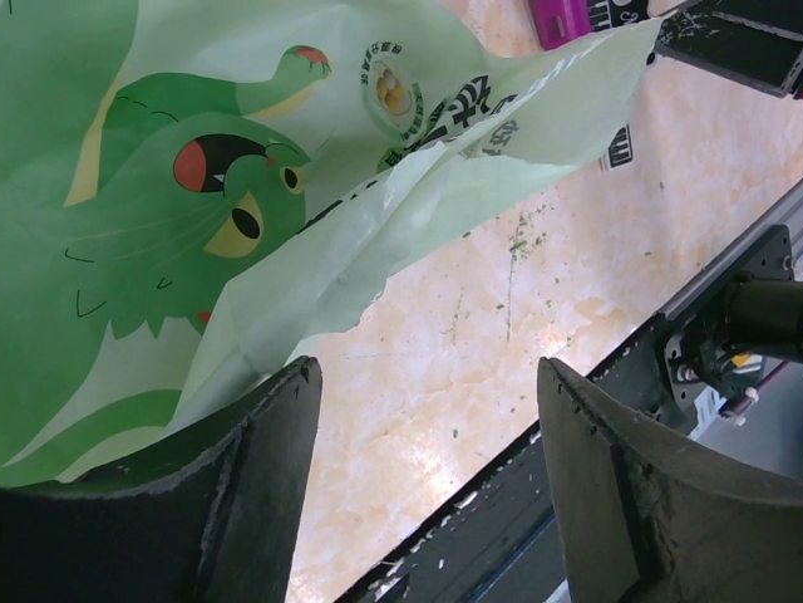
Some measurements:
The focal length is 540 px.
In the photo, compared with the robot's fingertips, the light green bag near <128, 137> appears higher.
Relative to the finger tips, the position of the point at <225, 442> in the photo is lower.
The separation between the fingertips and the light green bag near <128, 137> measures 13.8 centimetres.
